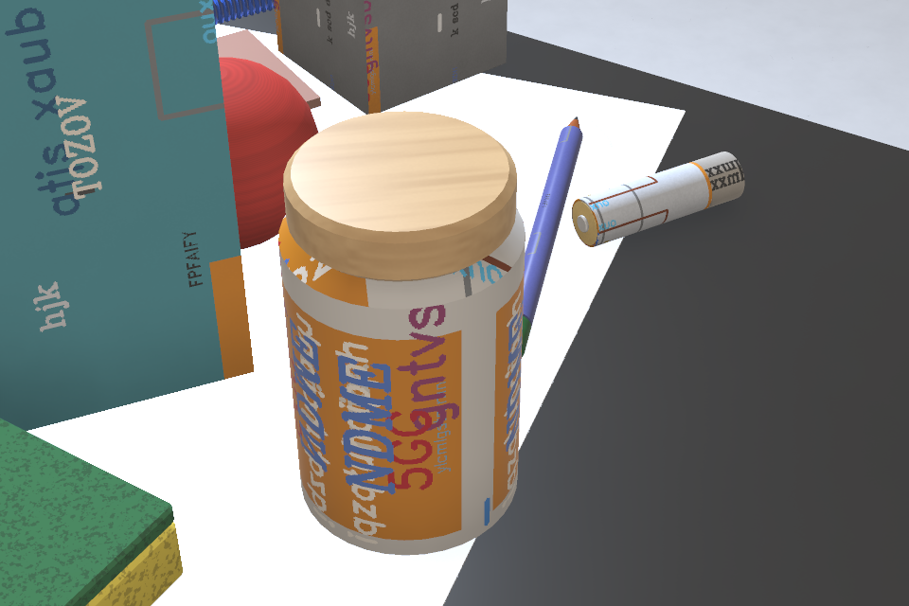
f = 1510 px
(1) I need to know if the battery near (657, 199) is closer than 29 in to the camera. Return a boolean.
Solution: True
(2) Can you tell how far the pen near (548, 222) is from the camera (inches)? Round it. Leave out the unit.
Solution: 21
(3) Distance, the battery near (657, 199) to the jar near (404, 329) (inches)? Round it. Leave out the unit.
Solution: 8
